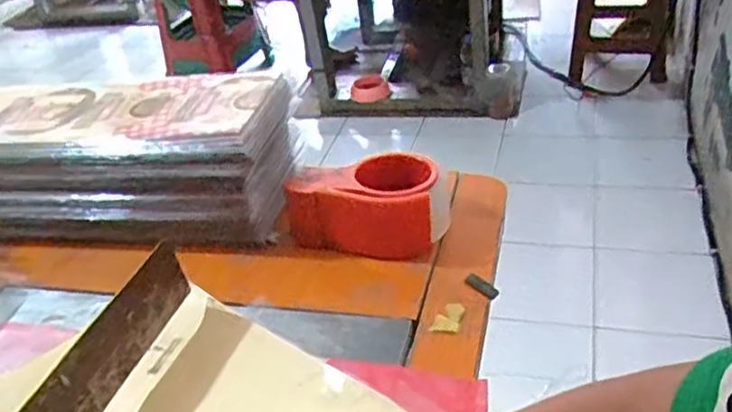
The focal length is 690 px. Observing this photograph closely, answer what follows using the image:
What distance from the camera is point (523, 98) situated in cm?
289.0

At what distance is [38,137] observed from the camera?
691 mm

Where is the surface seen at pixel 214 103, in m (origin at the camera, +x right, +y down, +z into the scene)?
(-0.146, -0.099, 0.672)

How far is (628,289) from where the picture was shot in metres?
1.76

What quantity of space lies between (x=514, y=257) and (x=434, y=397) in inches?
54.61

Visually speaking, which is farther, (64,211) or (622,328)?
(622,328)

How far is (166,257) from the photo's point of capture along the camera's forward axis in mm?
560

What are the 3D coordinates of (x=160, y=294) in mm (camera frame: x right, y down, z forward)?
(-164, 71, 553)

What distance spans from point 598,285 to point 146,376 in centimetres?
148.0

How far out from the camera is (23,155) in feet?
2.31

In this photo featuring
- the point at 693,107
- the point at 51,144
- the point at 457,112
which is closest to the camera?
the point at 51,144

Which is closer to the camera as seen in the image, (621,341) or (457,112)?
(621,341)

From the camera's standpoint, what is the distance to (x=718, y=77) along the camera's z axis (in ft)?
6.27

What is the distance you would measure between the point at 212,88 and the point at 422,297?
31.0cm

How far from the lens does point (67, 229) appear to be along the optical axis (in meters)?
0.70

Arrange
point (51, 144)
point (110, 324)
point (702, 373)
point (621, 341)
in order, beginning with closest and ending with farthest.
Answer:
point (702, 373) → point (110, 324) → point (51, 144) → point (621, 341)

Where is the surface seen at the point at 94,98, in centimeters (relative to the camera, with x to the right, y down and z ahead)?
(-28.9, -11.5, 73.8)

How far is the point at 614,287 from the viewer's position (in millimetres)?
1781

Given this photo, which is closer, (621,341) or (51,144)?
(51,144)

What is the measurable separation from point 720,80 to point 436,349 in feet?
5.62

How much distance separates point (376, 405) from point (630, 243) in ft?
5.28

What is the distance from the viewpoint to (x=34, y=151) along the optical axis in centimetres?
69.9

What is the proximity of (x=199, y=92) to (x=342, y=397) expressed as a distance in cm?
35.9
